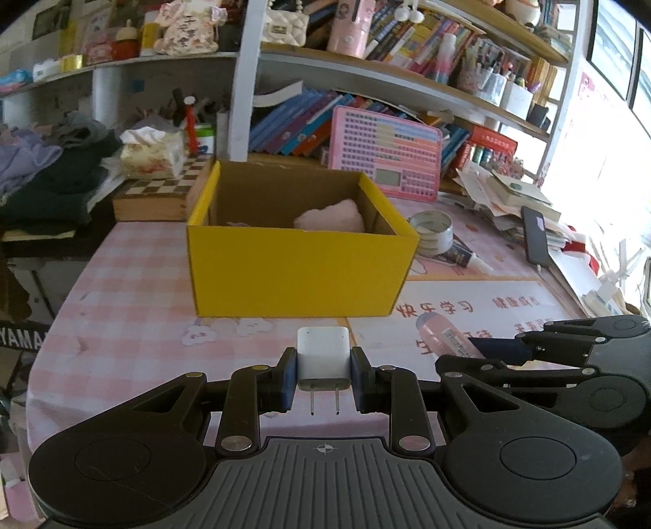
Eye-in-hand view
Query: Estimate the true distance between the surface at <188, 109> and the surface at <494, 401>. [mm] Roughly is fine.
Result: 754
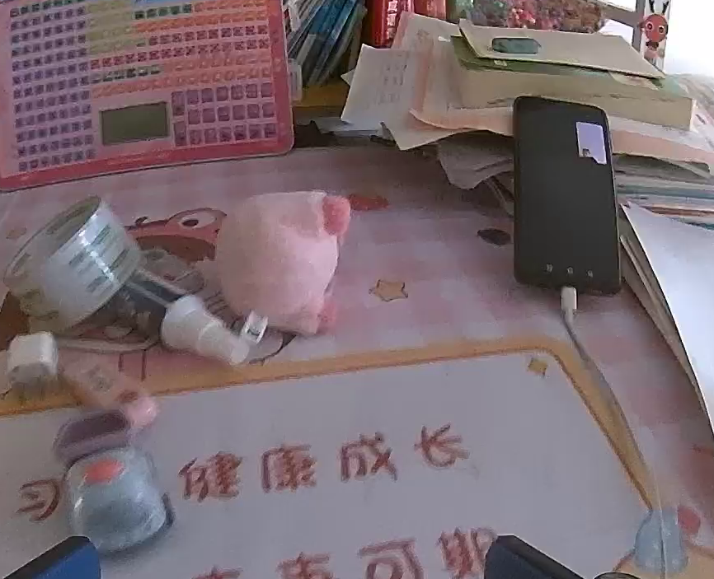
Query: Estimate the true distance between the surface at <72, 349> and the surface at <110, 389>. [mm] Roughly is fine.
Result: 78
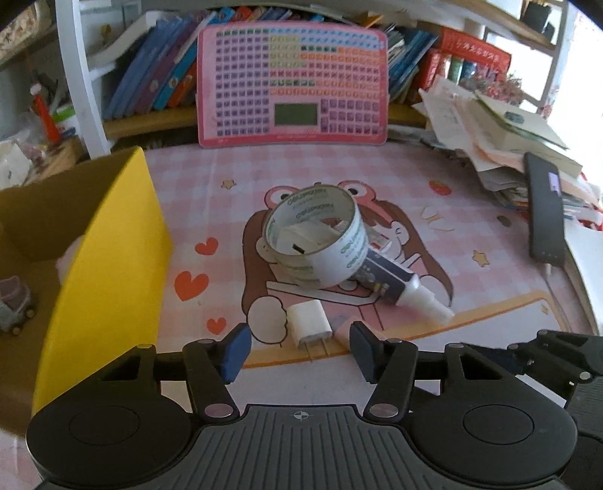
Query: Estimate the true distance between the surface at <369, 76> and the surface at <293, 334>. [mm] Roughly is fine.
Result: 426
